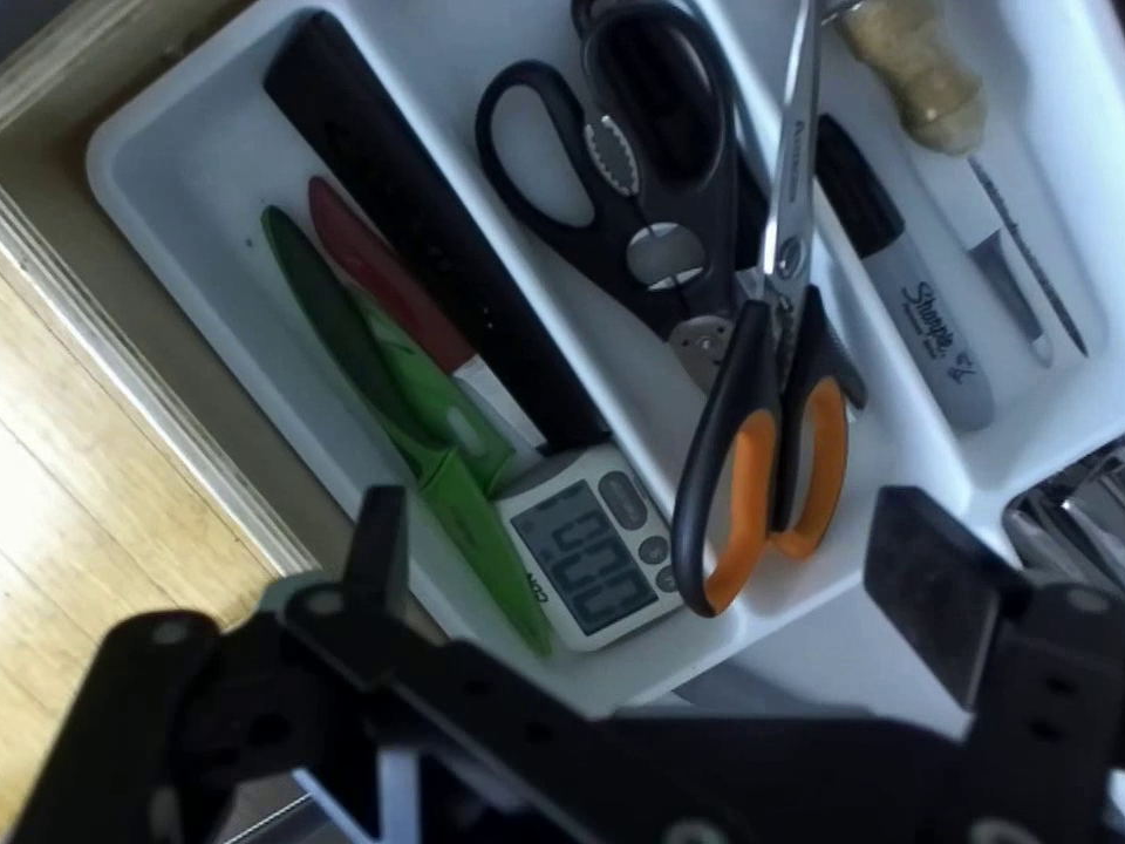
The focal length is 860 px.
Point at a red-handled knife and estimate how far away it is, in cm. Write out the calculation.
Pixel: (389, 276)
Opposite edges: (308, 198), (544, 442)
Apparent size = √((544 − 308)² + (442 − 198)²) = 339 px
Real size ≈ 12.8 cm
Distance = focal length × real size / apparent size = 860 × 12.8 / 339 = 32.5 cm
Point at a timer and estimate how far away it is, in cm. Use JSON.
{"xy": [588, 551], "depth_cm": 34.6}
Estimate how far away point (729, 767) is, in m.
0.088
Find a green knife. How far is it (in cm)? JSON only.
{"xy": [477, 540], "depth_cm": 34.5}
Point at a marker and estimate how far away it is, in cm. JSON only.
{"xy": [928, 310], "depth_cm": 31.7}
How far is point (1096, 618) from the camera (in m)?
0.111
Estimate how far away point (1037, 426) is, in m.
0.324
